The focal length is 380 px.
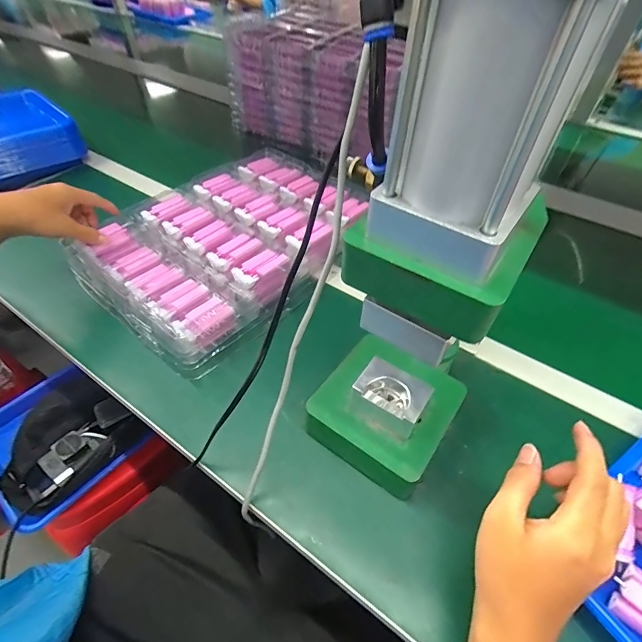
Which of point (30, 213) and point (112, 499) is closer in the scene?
point (30, 213)

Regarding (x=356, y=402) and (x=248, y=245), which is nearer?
(x=356, y=402)

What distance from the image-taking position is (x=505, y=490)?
0.284 m

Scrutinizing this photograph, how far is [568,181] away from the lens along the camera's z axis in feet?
4.760

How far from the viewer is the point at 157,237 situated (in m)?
0.572

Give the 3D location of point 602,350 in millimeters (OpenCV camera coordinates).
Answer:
(425, 44, 576)

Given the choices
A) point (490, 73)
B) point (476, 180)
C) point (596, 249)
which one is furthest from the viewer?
point (596, 249)

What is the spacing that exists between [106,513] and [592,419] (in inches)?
29.49

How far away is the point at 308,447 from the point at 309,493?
0.147 feet

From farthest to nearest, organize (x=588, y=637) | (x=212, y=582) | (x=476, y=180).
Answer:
(x=212, y=582), (x=588, y=637), (x=476, y=180)

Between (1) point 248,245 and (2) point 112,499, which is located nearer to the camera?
(1) point 248,245

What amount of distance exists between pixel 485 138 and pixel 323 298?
0.396m

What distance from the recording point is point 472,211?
19.0cm

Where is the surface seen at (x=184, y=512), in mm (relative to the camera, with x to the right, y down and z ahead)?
(-186, 262, 522)

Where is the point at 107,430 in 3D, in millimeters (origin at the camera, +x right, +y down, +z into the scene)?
(-366, 188, 654)

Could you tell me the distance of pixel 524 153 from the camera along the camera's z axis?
16.0 cm

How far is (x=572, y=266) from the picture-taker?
1250mm

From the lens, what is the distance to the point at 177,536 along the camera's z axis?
502 millimetres

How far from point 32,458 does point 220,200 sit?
53.4 cm

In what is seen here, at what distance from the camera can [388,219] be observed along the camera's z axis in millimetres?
214

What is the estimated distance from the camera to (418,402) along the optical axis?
0.354 m

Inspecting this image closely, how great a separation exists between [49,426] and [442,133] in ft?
2.504

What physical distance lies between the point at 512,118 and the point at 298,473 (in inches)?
13.52
